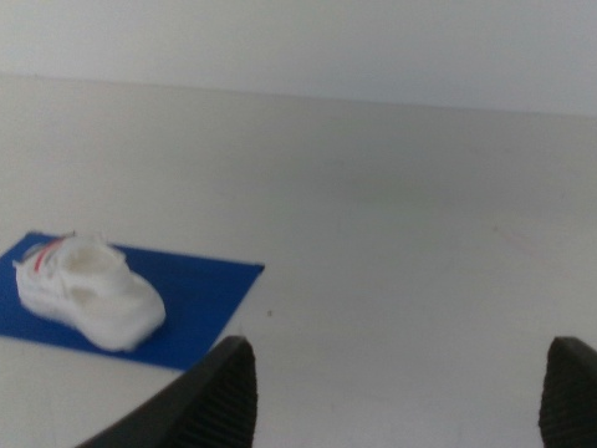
[request] Judging by the image, how wide do you think the shoe is?
A. 55 millimeters
B. 100 millimeters
[reply] A
[request] Not the pixel distance, the real one: how far is the mat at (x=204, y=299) from the shoe at (x=90, y=295)?
A. 343 millimeters
B. 71 millimeters
C. 32 millimeters
D. 156 millimeters
[reply] B
[request] How long is it, the shoe?
A. 141 millimeters
B. 201 millimeters
C. 285 millimeters
D. 100 millimeters
[reply] D
